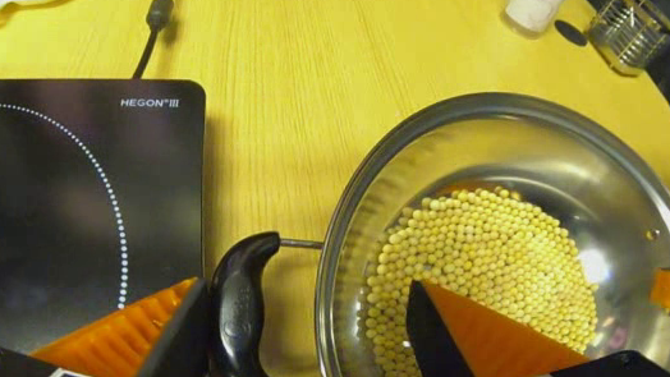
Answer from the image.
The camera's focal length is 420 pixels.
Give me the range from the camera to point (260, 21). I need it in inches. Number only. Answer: 12.7
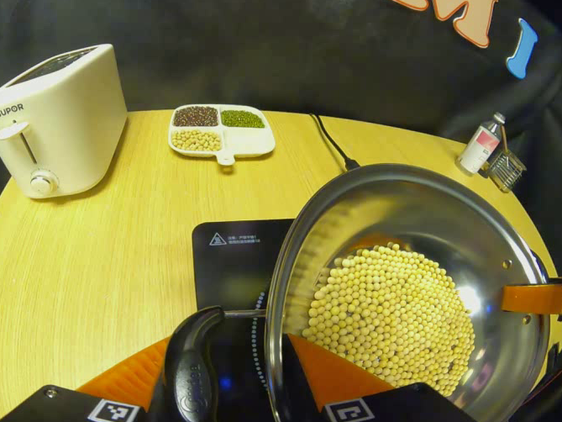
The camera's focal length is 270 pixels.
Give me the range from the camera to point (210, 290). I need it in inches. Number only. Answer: 7.0
